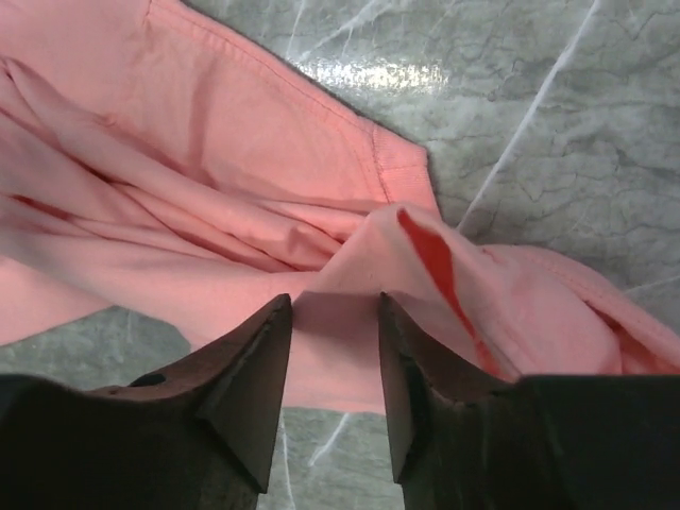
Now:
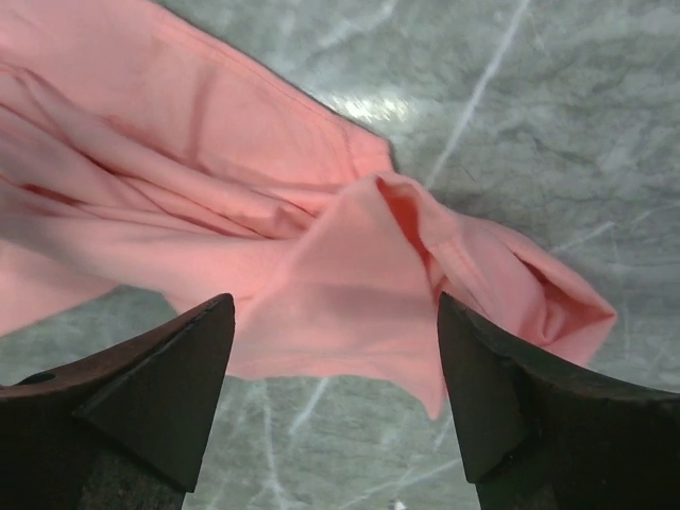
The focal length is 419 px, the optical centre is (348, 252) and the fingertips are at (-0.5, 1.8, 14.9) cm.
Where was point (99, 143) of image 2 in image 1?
[91, 148]
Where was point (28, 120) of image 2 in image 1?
[14, 120]
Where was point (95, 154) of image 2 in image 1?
[87, 160]
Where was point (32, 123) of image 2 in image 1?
[19, 124]
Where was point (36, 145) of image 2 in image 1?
[25, 149]
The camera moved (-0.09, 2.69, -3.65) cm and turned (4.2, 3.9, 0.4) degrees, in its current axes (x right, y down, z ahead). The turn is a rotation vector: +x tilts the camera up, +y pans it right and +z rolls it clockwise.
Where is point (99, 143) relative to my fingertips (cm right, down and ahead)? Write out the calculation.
Match in image 1: (91, 148)
Lens distortion: small
Corrected for the turn = (91, 148) rotated by (-4.2, -3.9, -0.4) degrees = (54, 178)
Shift in x = 54 - 99 = -45 px
Pixels from centre = 54 - 348 = -294 px
Depth = (focal length · move right - pixels from centre · move ahead) / shift = (419 · (-0.09) - (-294) · (-3.65)) / (-45) = (-37.71 - 1073.1) / (-45) = -1110.81 / (-45) = 24.7 cm
Right of the camera ≈ -14.9 cm
Down from the camera ≈ -6.5 cm
From the fingertips = (right, down, depth) - fingertips = (-14.9, -6.5, 24.7) - (-0.5, 1.8, 14.9) = (-14.4, -8.3, 9.8) cm
Would the fingertips close on that exact spot? no
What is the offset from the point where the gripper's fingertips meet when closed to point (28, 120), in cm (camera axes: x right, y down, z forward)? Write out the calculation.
Match in image 1: (14, 120)
Lens distortion: small
Corrected for the turn = (14, 120) rotated by (-4.2, -3.9, -0.4) degrees = (-29, 149)
Shift in x = -29 - 28 = -57 px
Pixels from centre = -29 - 348 = -377 px
Depth = (focal length · move right - pixels from centre · move ahead) / shift = (419 · (-0.09) - (-377) · (-3.65)) / (-57) = (-37.71 - 1376.05) / (-57) = -1413.76 / (-57) = 24.8 cm
Right of the camera ≈ -19.2 cm
Down from the camera ≈ -8.0 cm
From the fingertips = (right, down, depth) - fingertips = (-19.2, -8.0, 24.8) - (-0.5, 1.8, 14.9) = (-18.7, -9.8, 9.9) cm
Would the fingertips close on that exact spot? no
